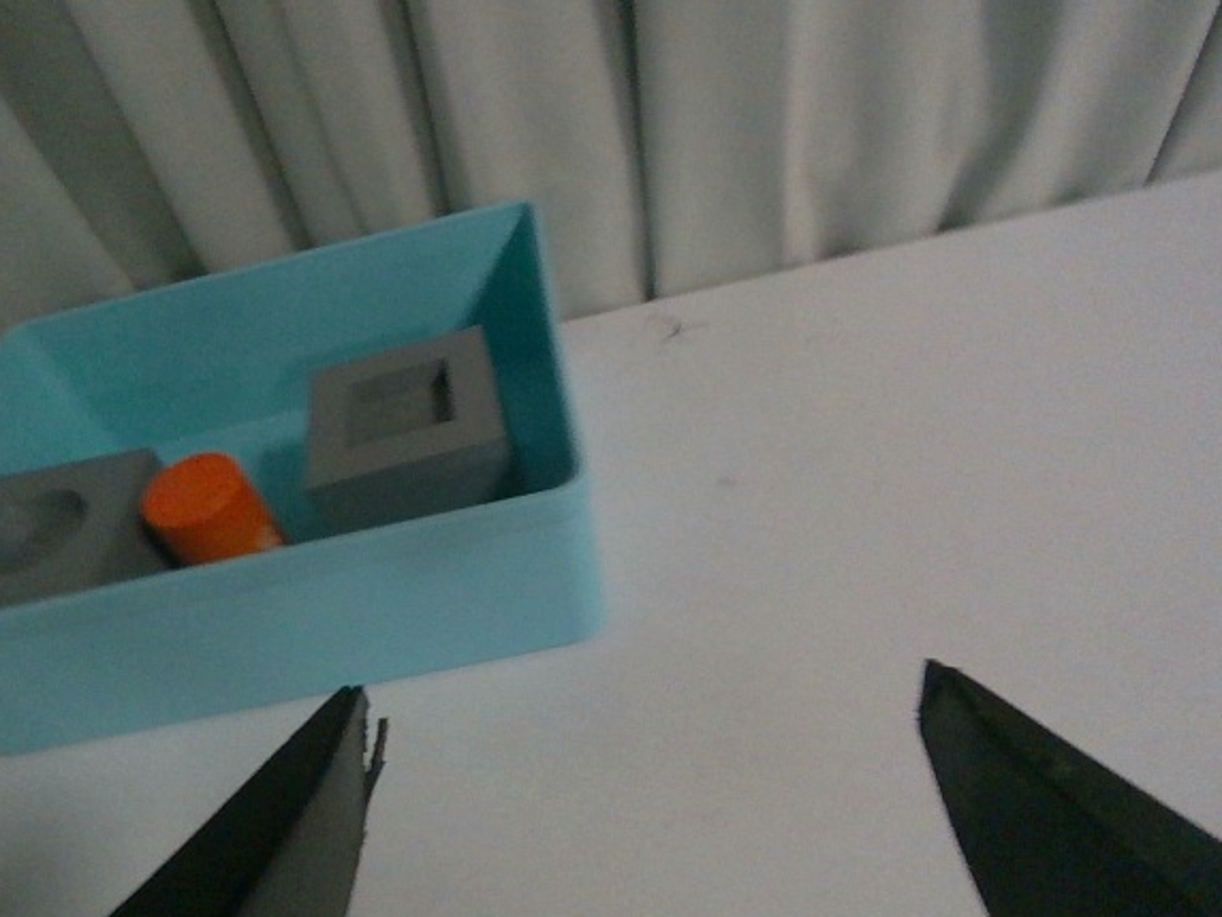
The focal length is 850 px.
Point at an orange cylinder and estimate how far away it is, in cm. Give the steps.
Position in the image: (204, 505)
Endpoints: (163, 540), (255, 489)
Apparent size = sqrt((255 - 163)^2 + (540 - 489)^2) = 105 px
Actual size: about 4.5 cm
Depth = focal length * actual size / apparent size = 850 * 4.5 / 105 = 36.4 cm
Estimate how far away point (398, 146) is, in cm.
46.5
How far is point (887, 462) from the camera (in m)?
0.422
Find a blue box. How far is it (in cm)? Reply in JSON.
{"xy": [161, 644], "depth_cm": 34.3}
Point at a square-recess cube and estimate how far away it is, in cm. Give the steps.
Position in the image: (406, 441)
Endpoints: (307, 453), (501, 409)
Apparent size = sqrt((501 - 307)^2 + (453 - 409)^2) = 199 px
Actual size: about 8.9 cm
Depth = focal length * actual size / apparent size = 850 * 8.9 / 199 = 38.0 cm
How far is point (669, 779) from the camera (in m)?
0.335
